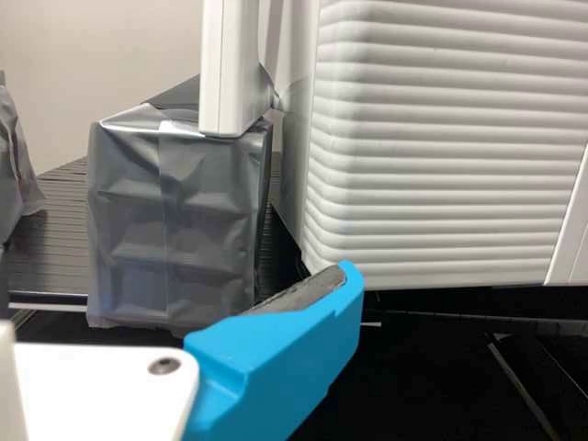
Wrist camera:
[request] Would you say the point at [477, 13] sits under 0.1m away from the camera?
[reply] no
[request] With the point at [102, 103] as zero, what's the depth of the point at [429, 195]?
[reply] -0.553m
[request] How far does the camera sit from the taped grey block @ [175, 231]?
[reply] 0.212m
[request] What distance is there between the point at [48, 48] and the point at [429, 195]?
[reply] 0.782m
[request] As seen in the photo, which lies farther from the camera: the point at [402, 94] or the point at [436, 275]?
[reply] the point at [436, 275]
